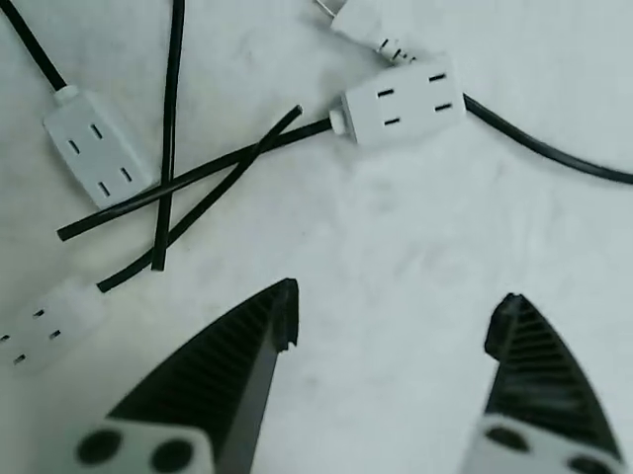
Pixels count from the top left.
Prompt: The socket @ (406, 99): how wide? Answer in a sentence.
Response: It's about 2.9 centimeters across.

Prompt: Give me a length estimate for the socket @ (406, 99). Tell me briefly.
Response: 5.4 centimeters, roughly.

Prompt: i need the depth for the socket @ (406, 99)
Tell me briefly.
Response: Maybe 18.5 centimeters.

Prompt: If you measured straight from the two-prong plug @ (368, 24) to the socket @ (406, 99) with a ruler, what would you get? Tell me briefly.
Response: Estimated: 3.8 centimeters.

